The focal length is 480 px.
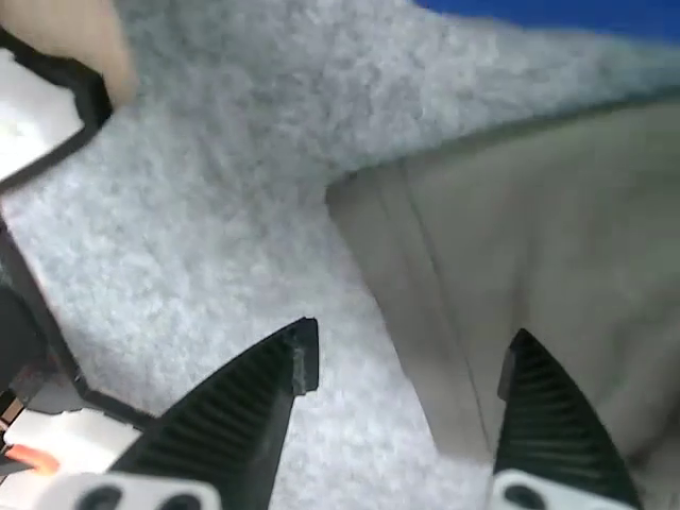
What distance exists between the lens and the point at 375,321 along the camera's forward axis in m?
0.151

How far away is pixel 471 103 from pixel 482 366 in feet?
0.288

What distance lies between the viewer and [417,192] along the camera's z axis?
4.69 inches

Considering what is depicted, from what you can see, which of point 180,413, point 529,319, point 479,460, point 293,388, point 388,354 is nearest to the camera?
point 180,413

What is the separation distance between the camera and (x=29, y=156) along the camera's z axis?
12.4cm

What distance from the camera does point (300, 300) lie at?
0.495ft

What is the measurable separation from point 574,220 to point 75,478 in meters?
0.113

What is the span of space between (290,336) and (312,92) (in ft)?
0.193

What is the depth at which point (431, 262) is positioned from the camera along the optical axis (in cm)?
13.2

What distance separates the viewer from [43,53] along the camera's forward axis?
0.366 feet

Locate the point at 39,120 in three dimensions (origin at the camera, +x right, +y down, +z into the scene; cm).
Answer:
(-7.2, -3.1, 11.2)

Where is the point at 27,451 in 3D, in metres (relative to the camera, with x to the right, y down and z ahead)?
(-0.146, 0.088, 0.214)

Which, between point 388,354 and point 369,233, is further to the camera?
point 388,354

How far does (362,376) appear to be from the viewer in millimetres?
170

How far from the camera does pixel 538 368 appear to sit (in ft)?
0.350

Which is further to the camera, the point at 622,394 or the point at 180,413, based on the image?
the point at 622,394

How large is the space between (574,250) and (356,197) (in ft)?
0.186
